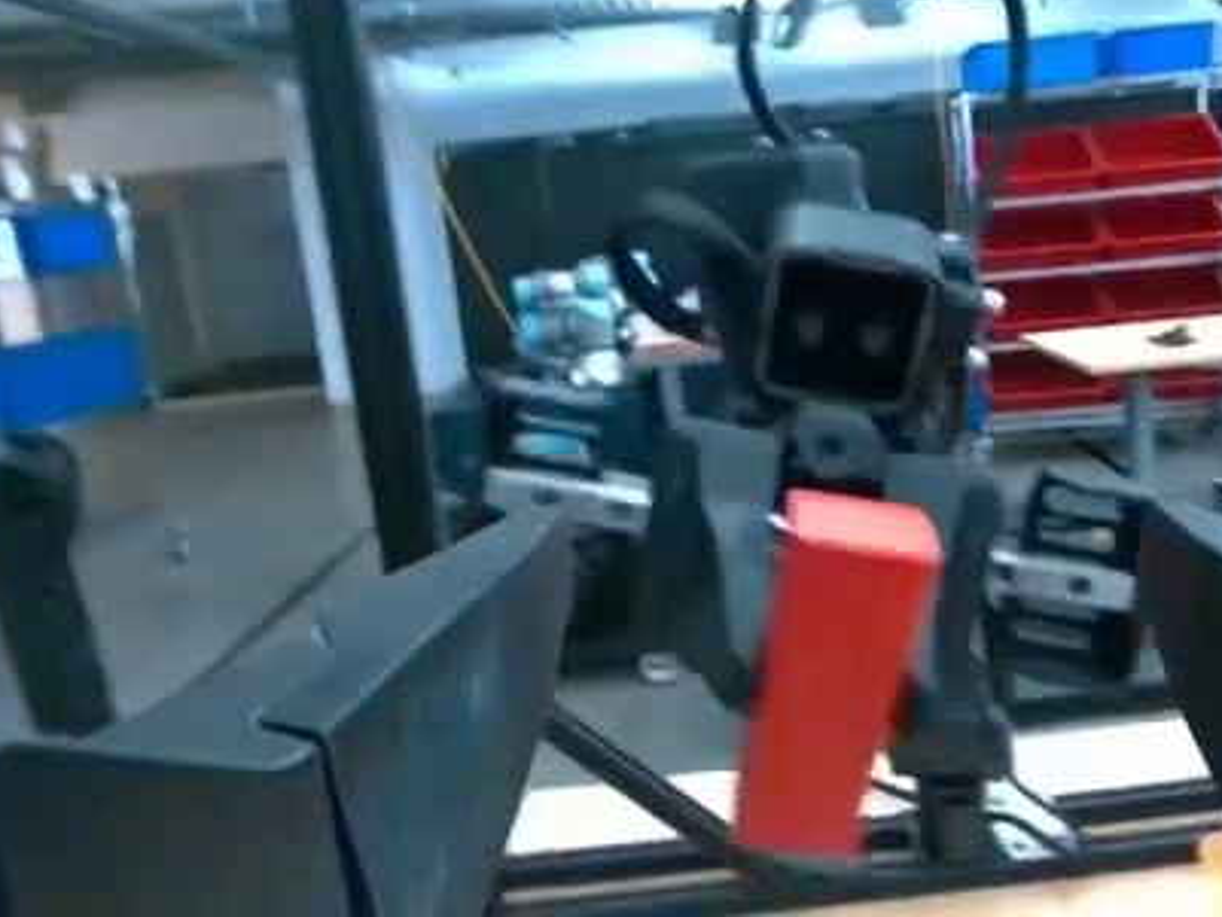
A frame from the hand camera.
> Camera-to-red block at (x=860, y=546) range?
0.15 m
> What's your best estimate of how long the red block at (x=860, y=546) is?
0.06 m
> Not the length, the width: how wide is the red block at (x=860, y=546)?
0.02 m
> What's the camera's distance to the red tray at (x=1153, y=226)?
4.46 m
